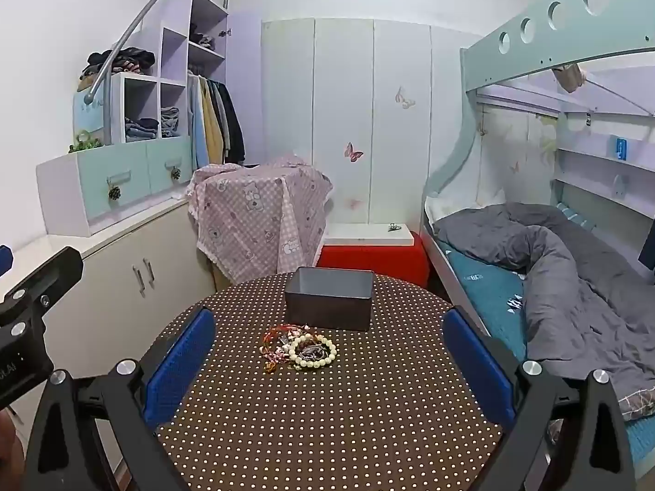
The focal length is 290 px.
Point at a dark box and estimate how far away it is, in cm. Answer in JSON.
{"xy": [322, 297], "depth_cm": 44.2}
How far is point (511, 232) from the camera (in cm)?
125.9
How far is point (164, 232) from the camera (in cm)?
102.0
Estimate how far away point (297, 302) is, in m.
0.453
